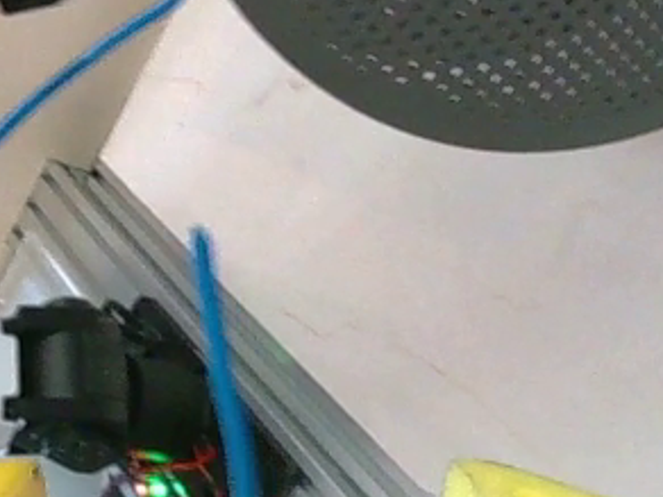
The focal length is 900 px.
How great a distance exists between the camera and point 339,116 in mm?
572

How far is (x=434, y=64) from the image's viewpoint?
0.636ft

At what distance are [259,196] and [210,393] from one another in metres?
0.135

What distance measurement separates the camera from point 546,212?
0.464 meters

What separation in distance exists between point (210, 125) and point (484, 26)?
0.480m

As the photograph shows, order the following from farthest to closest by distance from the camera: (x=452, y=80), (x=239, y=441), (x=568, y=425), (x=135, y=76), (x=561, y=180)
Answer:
(x=135, y=76) > (x=239, y=441) > (x=561, y=180) > (x=568, y=425) > (x=452, y=80)

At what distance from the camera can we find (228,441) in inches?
21.66

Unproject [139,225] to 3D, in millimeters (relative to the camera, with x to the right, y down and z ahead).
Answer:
(-149, -18, 681)

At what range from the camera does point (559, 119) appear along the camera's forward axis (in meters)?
0.211

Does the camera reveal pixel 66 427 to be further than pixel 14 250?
No

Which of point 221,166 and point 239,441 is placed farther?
point 221,166

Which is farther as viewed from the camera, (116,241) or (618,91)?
(116,241)

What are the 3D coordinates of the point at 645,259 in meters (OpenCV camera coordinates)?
(0.142, 0.004, 0.426)

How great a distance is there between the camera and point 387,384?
0.502 meters

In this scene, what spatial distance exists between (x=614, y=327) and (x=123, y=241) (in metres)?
0.392

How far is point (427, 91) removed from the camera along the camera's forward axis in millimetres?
197

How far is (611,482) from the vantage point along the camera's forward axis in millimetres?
415

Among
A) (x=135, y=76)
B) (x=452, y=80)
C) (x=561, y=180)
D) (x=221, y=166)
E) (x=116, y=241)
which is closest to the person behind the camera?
(x=452, y=80)

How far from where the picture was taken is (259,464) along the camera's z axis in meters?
0.546

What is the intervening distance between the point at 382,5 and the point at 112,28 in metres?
0.629

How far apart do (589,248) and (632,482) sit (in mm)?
107

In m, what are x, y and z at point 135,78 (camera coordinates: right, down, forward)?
(-0.169, -0.147, 0.751)

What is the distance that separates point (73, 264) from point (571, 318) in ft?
1.421
